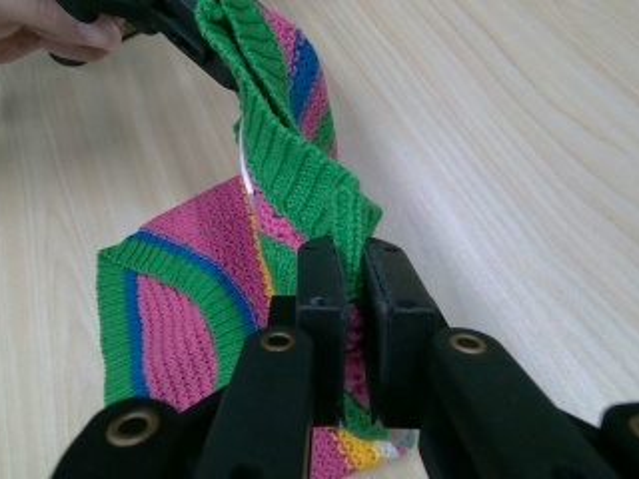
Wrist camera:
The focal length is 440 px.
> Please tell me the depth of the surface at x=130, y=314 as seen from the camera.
Maybe 231 mm.
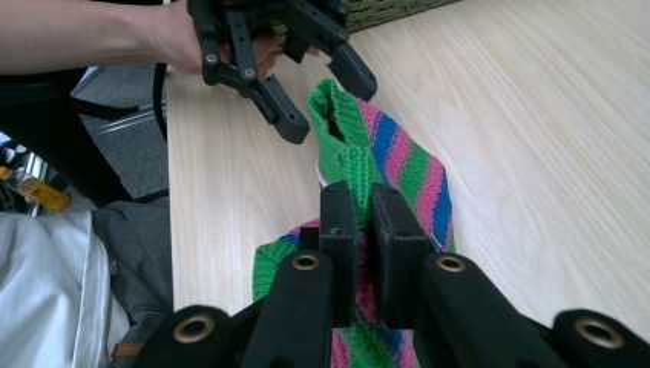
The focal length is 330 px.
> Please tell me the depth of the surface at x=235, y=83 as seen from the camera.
Maybe 200 mm.
